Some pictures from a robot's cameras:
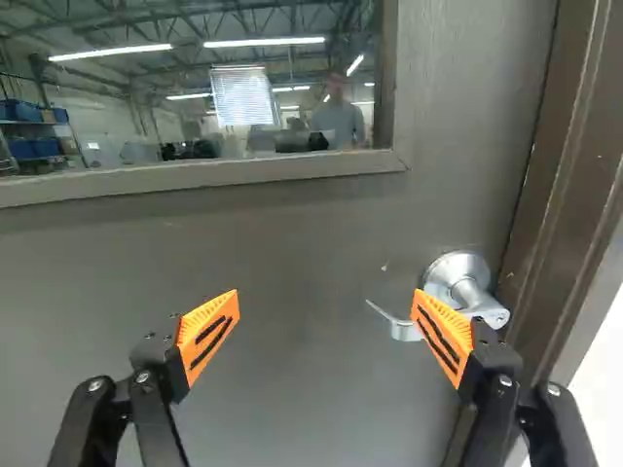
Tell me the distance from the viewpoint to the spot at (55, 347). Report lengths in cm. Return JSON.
{"estimate_cm": 27.6}
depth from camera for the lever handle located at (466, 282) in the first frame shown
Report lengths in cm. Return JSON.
{"estimate_cm": 26.0}
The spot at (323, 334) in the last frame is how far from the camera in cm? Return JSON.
{"estimate_cm": 29.6}
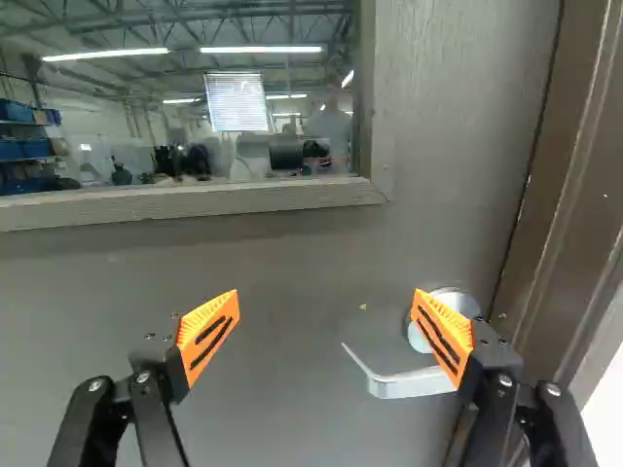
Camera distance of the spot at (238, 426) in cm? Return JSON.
{"estimate_cm": 31.8}
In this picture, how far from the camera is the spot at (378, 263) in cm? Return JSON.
{"estimate_cm": 25.7}
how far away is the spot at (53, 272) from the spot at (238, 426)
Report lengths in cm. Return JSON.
{"estimate_cm": 28.9}
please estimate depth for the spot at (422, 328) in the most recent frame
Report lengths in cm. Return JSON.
{"estimate_cm": 16.6}
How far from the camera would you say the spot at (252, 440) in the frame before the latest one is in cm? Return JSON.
{"estimate_cm": 35.5}
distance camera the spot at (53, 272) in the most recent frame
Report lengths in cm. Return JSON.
{"estimate_cm": 22.9}
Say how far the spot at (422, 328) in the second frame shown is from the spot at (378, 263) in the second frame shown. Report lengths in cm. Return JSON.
{"estimate_cm": 10.0}
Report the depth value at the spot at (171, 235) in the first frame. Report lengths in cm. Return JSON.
{"estimate_cm": 23.5}
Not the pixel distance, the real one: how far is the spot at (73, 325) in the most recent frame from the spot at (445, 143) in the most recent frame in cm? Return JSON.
{"estimate_cm": 43.2}
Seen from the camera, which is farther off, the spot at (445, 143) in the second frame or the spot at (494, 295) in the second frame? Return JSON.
{"estimate": "spot at (494, 295) in the second frame"}
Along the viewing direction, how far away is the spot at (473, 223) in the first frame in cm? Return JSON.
{"estimate_cm": 25.9}
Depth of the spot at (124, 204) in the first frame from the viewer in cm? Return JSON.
{"estimate_cm": 22.2}
